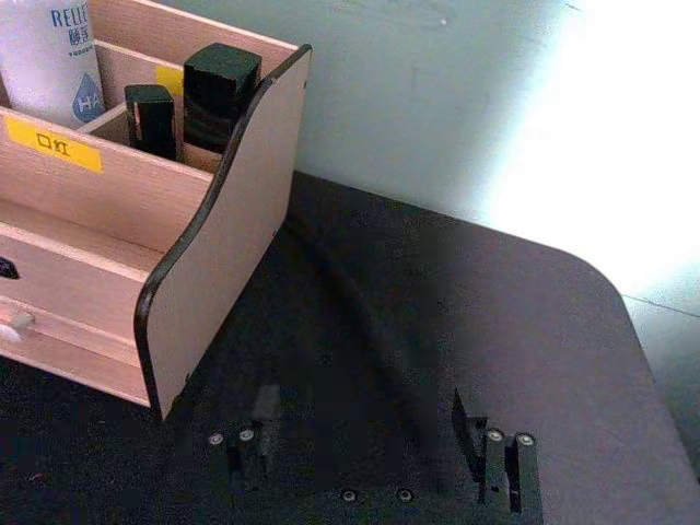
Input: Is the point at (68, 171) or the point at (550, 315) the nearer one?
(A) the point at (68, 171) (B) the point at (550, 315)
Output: (A)
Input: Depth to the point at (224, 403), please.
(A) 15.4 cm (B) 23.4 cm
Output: (B)
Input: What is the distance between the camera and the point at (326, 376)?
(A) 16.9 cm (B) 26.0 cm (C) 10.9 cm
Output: (B)
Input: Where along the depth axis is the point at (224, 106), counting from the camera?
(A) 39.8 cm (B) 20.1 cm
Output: (B)
